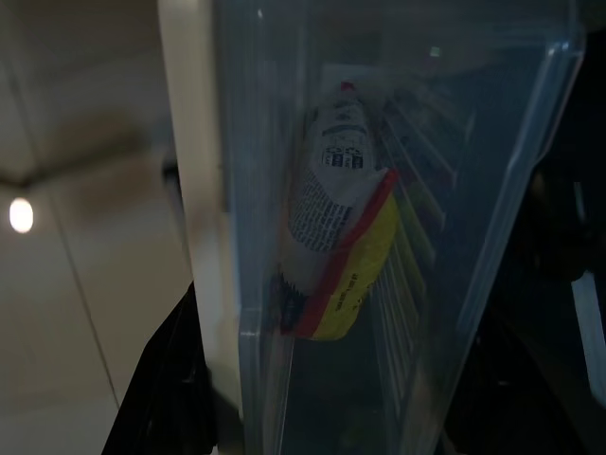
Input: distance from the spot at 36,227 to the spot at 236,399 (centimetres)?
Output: Roughly 72.8cm
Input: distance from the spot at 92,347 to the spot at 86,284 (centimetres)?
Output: Roughly 11.2cm
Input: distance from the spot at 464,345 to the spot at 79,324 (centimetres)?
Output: Roughly 74.1cm
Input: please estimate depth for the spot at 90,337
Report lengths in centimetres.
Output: Roughly 66.1cm
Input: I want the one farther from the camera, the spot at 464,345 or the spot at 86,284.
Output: The spot at 86,284
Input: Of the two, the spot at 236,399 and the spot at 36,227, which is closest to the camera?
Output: The spot at 236,399
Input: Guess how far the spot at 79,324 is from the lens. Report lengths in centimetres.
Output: Roughly 65.9cm
